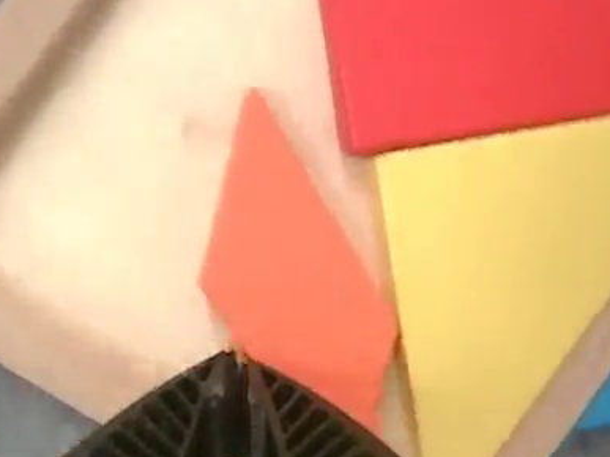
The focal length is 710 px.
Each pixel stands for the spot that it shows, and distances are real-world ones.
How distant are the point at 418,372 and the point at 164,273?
47 mm

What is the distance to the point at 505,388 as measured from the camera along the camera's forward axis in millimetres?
123

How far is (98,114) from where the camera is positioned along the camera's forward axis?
12.1 cm

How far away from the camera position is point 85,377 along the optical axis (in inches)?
4.75

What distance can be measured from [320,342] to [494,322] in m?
0.030

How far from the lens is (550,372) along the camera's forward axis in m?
0.124

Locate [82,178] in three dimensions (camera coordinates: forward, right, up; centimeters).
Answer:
(12.1, -3.8, 0.8)

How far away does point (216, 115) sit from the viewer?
12.3 cm

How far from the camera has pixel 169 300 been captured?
123 millimetres

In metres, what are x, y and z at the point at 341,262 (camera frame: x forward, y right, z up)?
(0.125, 0.006, -0.006)

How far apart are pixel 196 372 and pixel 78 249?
30mm

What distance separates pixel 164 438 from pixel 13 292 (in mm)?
39

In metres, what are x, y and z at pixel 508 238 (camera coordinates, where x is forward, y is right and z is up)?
(0.122, 0.035, -0.002)

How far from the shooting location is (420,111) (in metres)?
0.119

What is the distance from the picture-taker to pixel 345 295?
12.5cm

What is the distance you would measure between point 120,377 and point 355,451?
0.151 feet

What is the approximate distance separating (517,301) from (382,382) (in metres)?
0.027

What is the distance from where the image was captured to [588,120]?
0.404 feet
